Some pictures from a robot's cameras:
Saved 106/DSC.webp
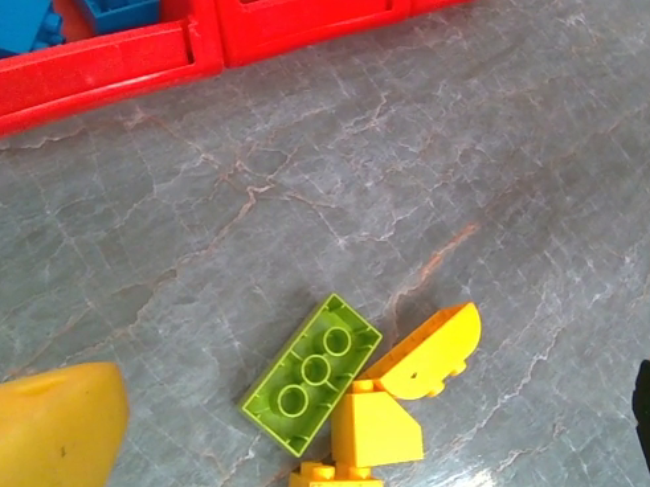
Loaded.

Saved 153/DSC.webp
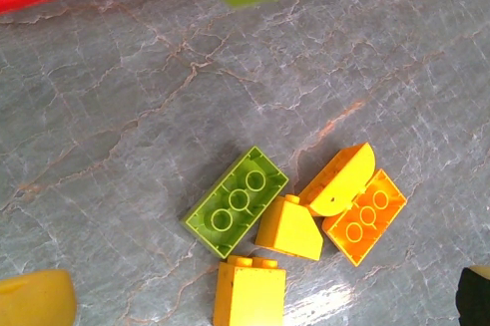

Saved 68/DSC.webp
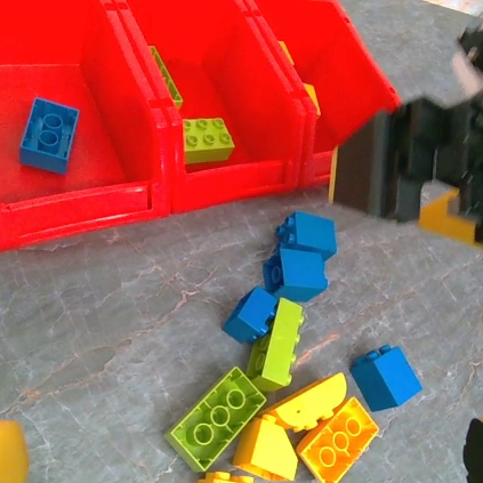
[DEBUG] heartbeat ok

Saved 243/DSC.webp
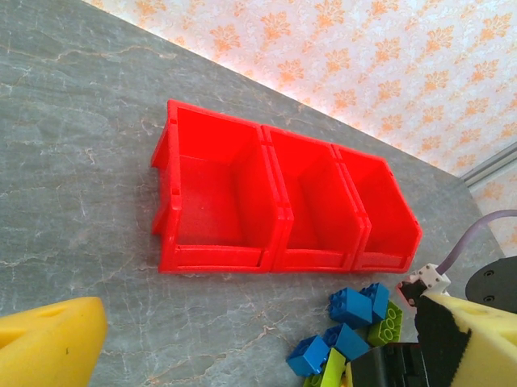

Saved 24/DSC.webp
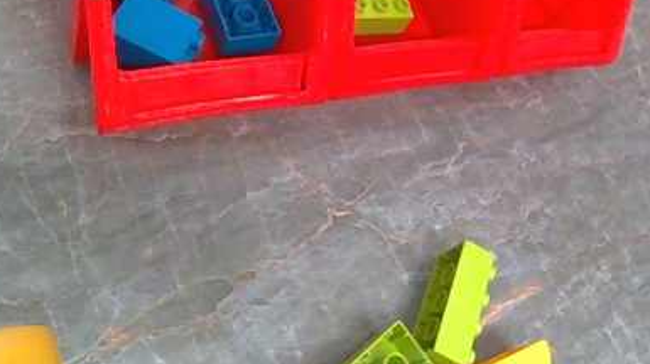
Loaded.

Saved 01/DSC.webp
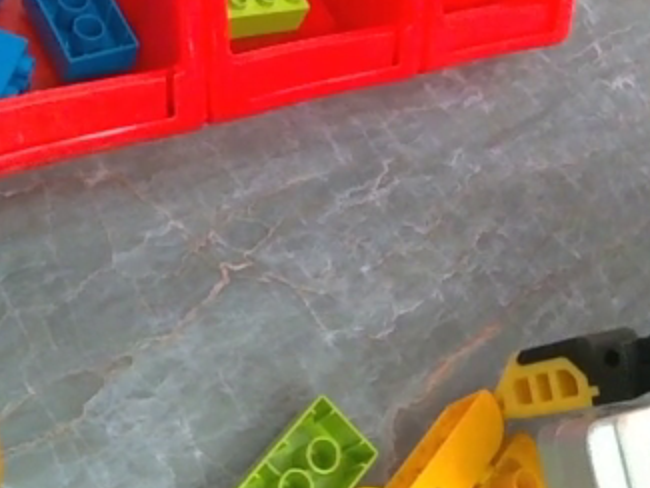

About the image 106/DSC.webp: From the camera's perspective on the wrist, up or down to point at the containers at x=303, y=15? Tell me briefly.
Up, as the camera sees it.
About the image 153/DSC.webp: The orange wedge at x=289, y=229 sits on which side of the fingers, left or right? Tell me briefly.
right
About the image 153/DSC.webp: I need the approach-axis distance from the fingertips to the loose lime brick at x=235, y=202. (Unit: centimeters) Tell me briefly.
Looks like 13.5 cm.
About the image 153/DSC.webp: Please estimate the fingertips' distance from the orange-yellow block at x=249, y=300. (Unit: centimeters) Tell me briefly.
It measures 13.4 cm.
